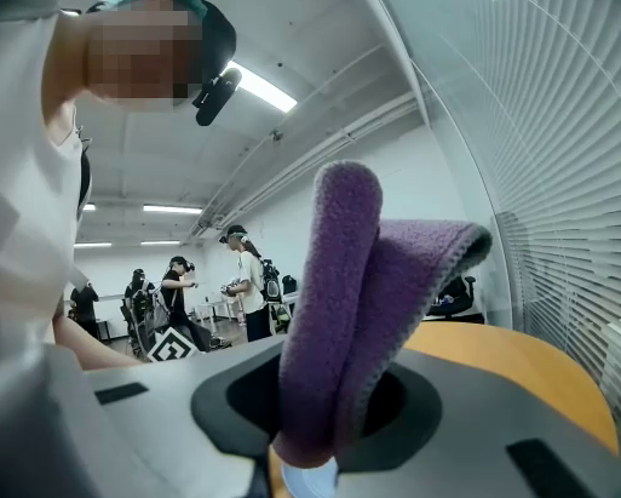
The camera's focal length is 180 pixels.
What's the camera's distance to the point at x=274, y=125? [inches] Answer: ~118.2 in
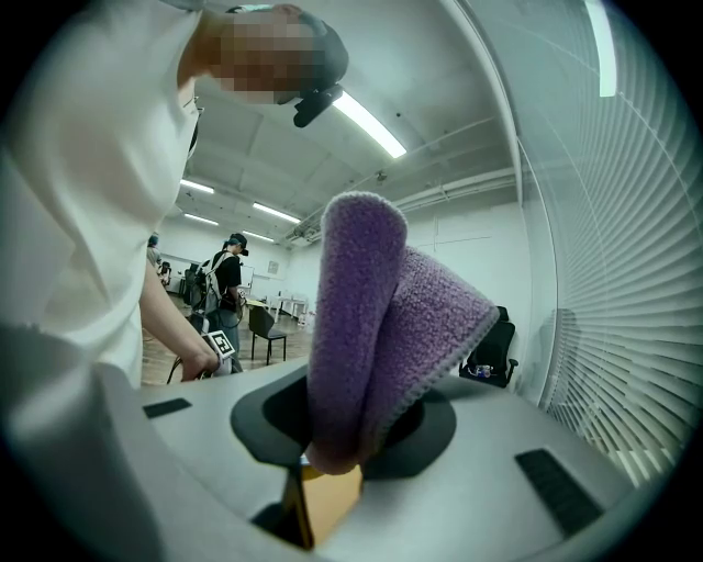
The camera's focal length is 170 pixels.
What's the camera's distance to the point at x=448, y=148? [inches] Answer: ~79.7 in
